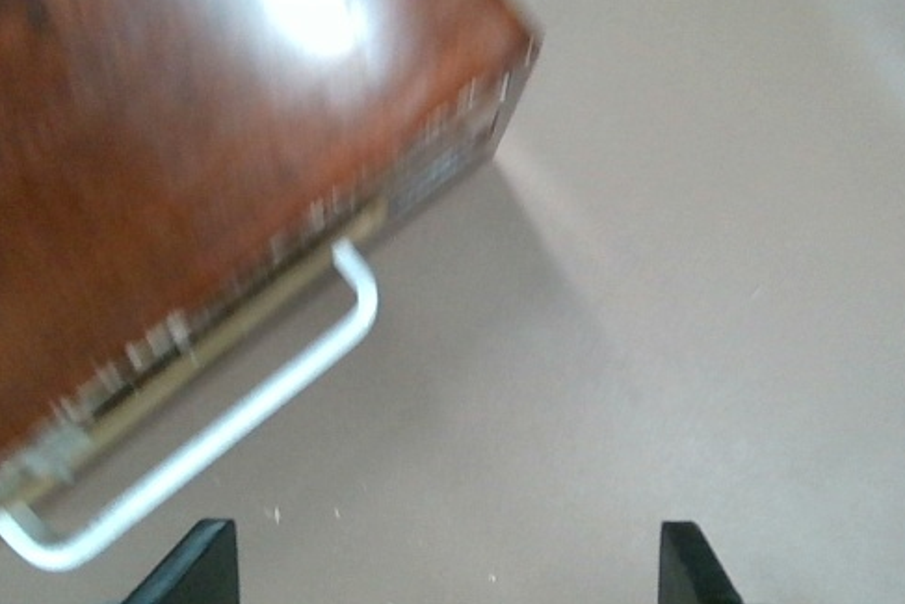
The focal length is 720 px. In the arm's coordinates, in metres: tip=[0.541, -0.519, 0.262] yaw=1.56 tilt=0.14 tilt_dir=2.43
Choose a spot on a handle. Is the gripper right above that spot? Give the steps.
Handle: pixel (17, 525)
Where the gripper would land: (437, 398)
Error right in the image ≈ -0.154 m
Error up in the image ≈ -0.019 m
Image right, in the arm's axes = (cos(yaw), sin(yaw)) = (cos(1.56), sin(1.56)) = (0.011, 1.000)
Image up, in the arm's axes = (-sin(yaw), cos(yaw)) = (-1.000, 0.011)
Move = error right · image right + error up · image up = -0.154 · (0.011, 1.000) + (-0.019) · (-1.000, 0.011) = (0.017, -0.154) m
Goal = tip + move = (0.541, -0.519) + (0.017, -0.154) = (0.558, -0.673) m
Distance to move = √(0.017² + (-0.154)²) = 0.155 m
Lined up (within 0.02 m)? 0.155 ≥ 0.02, so no
